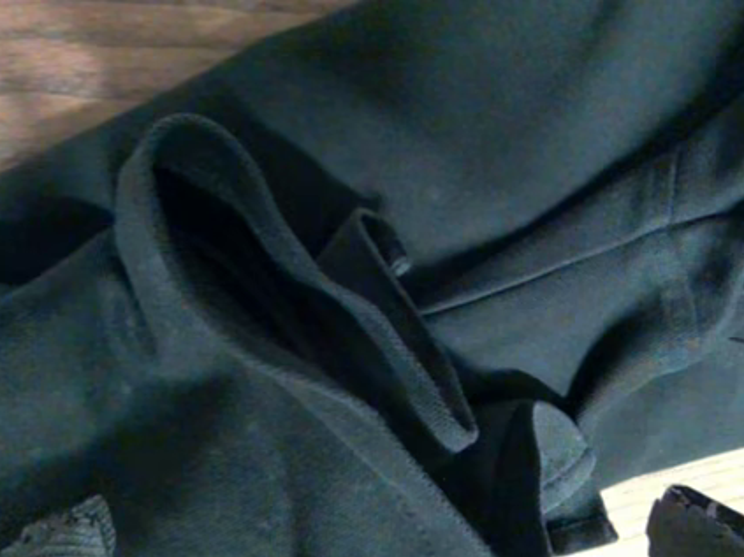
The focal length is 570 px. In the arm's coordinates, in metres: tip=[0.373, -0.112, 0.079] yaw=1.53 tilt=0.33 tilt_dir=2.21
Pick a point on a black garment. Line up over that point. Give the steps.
Black garment: at (583, 220)
Spot straight below the gripper: (348, 453)
Error right in the picture: about 0.076 m
Error up in the picture: about 0.043 m
Picture right, in the arm's axes = (cos(yaw), sin(yaw)) = (cos(1.53), sin(1.53)) = (0.041, 0.999)
Picture up, in the arm's axes = (-sin(yaw), cos(yaw)) = (-0.999, 0.041)
Move = error right * picture right + error up * picture up = 0.076 * (0.041, 0.999) + 0.043 * (-0.999, 0.041) = (-0.040, 0.078) m
Goal = tip + move = (0.373, -0.112) + (-0.040, 0.078) = (0.333, -0.034) m
Length of the move = sqrt((-0.040)^2 + 0.078^2) = 0.088 m
Lined up already (within 0.02 m)? 0.088 >= 0.02, so no
